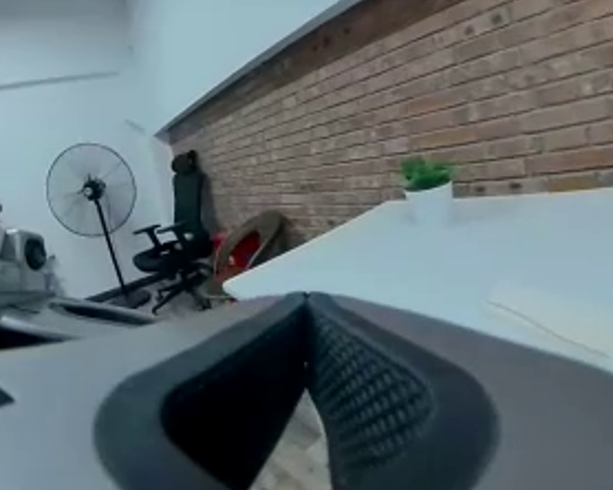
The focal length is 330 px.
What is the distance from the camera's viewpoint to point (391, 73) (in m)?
0.994

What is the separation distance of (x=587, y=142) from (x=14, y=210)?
371.0 centimetres

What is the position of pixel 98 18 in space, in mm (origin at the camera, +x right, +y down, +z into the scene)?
(-2152, -2099, 2471)

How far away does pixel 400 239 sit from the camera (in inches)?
28.41

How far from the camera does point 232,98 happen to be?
6.016ft

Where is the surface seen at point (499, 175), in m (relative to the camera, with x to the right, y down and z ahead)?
(0.560, -0.173, 0.877)

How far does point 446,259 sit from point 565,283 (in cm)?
21.2

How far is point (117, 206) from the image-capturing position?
2.789 meters

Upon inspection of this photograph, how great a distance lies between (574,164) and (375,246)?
0.563 metres

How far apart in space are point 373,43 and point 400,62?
0.441 ft

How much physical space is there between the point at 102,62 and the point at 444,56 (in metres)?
3.227

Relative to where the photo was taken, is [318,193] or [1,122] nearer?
[318,193]

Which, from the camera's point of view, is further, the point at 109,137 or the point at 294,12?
the point at 109,137

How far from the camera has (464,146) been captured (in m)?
0.921

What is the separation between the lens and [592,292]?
34.7 cm

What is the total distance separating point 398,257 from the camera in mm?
646

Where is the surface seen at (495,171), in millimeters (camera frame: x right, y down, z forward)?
(550, -187, 881)

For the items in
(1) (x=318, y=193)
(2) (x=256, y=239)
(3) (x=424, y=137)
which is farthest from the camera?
(2) (x=256, y=239)

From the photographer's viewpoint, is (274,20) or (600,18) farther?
(274,20)

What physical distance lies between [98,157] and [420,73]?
2822mm

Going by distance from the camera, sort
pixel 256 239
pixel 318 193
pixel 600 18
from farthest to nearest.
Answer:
pixel 256 239
pixel 318 193
pixel 600 18

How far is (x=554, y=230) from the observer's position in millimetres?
522

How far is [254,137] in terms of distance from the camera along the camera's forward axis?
70.69 inches
